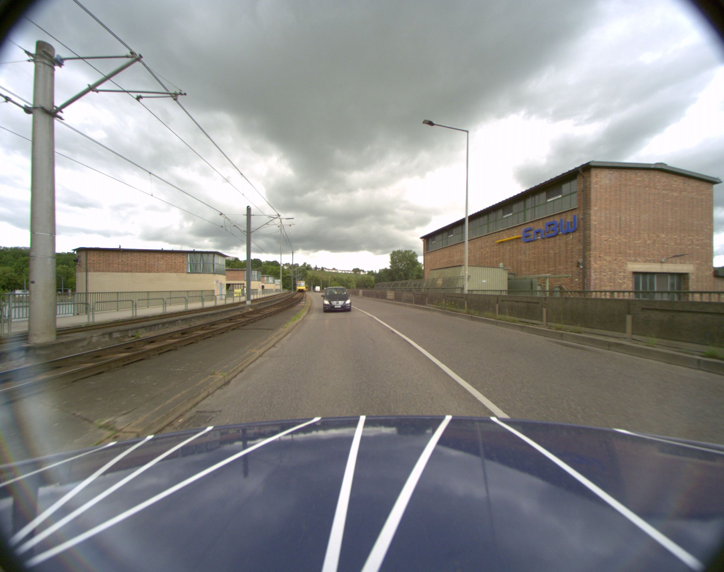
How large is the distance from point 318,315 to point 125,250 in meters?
25.2

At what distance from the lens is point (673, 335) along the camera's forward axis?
479 cm

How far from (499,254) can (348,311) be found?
15612 millimetres

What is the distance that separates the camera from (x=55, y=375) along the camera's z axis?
4.52 metres

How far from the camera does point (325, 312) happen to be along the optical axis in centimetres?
1593

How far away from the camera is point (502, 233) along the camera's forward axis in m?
22.4

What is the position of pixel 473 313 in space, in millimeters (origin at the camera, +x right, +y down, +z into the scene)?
(4745, 1066, 11015)

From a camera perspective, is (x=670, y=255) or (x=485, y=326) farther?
(x=670, y=255)

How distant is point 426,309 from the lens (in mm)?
15540

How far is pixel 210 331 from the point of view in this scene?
9.33 m

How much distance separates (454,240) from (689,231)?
56.8ft

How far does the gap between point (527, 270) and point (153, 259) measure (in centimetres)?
3597

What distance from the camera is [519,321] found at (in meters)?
8.62

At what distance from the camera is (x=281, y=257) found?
31525 mm

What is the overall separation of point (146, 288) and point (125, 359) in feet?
93.0

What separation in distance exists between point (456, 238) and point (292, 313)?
868 inches

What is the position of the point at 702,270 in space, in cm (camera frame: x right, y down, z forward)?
(2335, -128, 1749)

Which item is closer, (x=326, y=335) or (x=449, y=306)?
(x=326, y=335)

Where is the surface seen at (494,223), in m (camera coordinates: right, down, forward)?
(12.15, -6.08, 23.61)

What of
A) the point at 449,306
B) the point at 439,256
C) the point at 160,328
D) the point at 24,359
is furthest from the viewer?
the point at 439,256

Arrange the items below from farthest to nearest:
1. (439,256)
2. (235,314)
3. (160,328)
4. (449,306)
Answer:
(439,256) > (235,314) > (449,306) > (160,328)

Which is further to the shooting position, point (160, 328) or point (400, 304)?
point (400, 304)

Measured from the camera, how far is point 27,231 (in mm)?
5568
